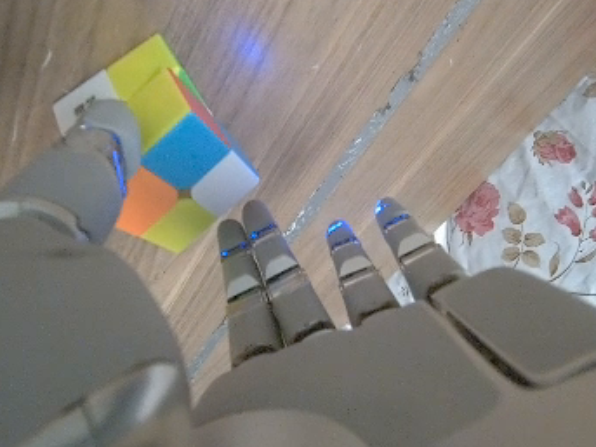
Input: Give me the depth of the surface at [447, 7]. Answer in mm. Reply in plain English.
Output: The camera is separated from the surface at [447, 7] by 227 mm.
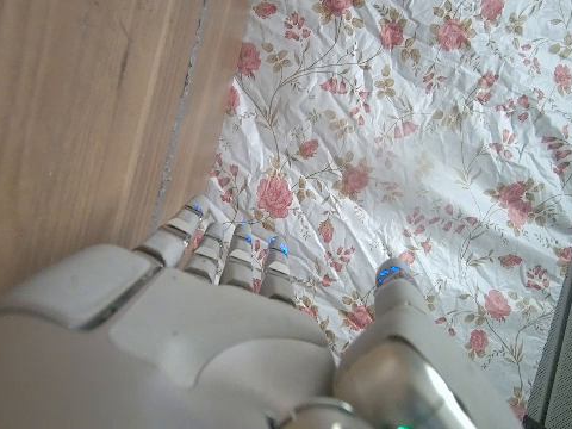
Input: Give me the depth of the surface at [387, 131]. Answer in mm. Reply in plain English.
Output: The camera is separated from the surface at [387, 131] by 578 mm.
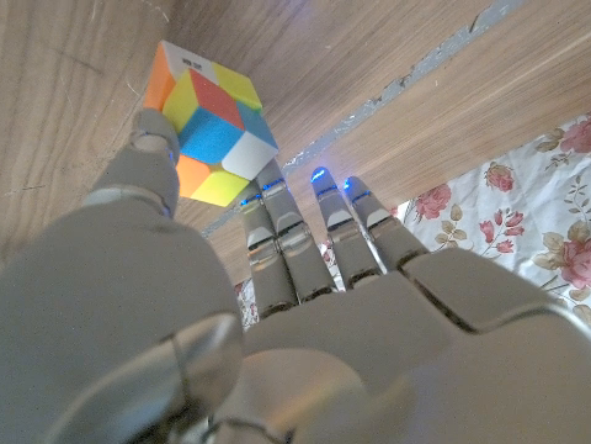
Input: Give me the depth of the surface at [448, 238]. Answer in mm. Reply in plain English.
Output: The camera is separated from the surface at [448, 238] by 413 mm.
